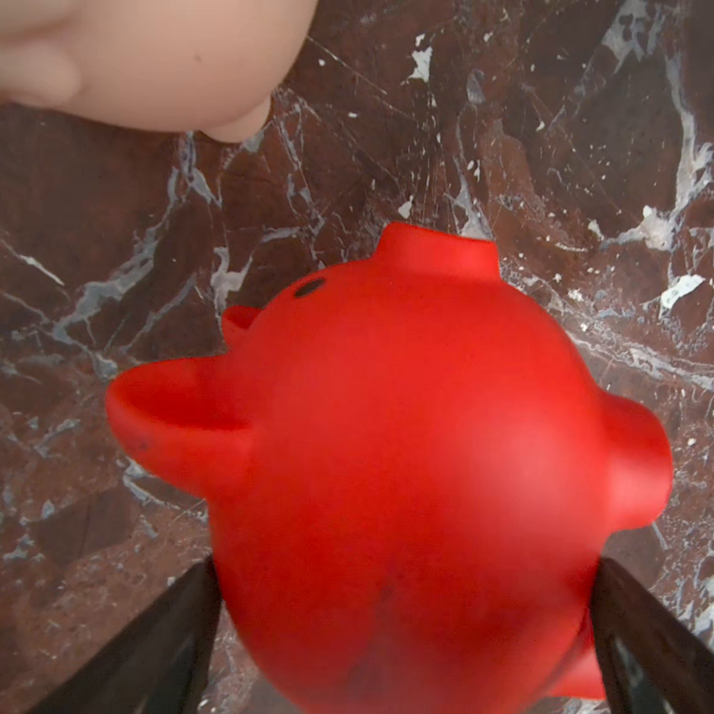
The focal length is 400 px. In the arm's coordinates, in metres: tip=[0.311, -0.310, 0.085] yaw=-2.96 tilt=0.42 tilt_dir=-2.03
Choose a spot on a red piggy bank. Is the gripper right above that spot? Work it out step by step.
Red piggy bank: at (415, 462)
Going straight down, the gripper lands at: (403, 581)
Offset right in the picture ≈ -0.004 m
Offset up in the picture ≈ 0.037 m
Picture right, in the arm's axes = (cos(yaw), sin(yaw)) = (cos(-2.96), sin(-2.96)) = (-0.984, -0.181)
Picture up, in the arm's axes = (-sin(yaw), cos(yaw)) = (0.181, -0.984)
Move = offset right × picture right + offset up × picture up = -0.004 × (-0.984, -0.181) + 0.037 × (0.181, -0.984) = (0.011, -0.036) m
Target = tip + move = (0.311, -0.310) + (0.011, -0.036) = (0.322, -0.346) m
Distance to move = √(0.011² + (-0.036)²) = 0.038 m
Lined up (within 0.02 m)? 0.038 ≥ 0.02, so no
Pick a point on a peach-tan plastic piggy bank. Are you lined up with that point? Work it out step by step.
Peach-tan plastic piggy bank: at (161, 65)
Going straight down, the gripper lands at: (403, 581)
Offset right in the picture ≈ -0.046 m
Offset up in the picture ≈ 0.104 m
Picture right, in the arm's axes = (cos(yaw), sin(yaw)) = (cos(-2.96), sin(-2.96)) = (-0.984, -0.181)
Picture up, in the arm's axes = (-sin(yaw), cos(yaw)) = (0.181, -0.984)
Move = offset right × picture right + offset up × picture up = -0.046 × (-0.984, -0.181) + 0.104 × (0.181, -0.984) = (0.064, -0.094) m
Target = tip + move = (0.311, -0.310) + (0.064, -0.094) = (0.375, -0.404) m
Distance to move = √(0.064² + (-0.094)²) = 0.114 m
Lined up (within 0.02 m)? 0.114 ≥ 0.02, so no
